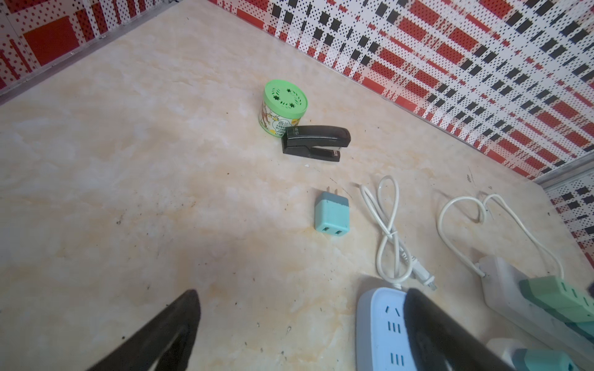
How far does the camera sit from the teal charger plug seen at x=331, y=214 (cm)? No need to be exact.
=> Around 27 centimetres.
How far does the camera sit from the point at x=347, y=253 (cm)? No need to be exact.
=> Around 28 centimetres.
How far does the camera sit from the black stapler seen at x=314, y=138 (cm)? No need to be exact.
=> Around 31 centimetres.
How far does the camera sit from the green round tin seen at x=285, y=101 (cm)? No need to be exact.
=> Around 31 centimetres.
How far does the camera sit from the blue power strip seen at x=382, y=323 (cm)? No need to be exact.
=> Around 22 centimetres.
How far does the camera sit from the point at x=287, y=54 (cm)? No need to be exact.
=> Around 48 centimetres.
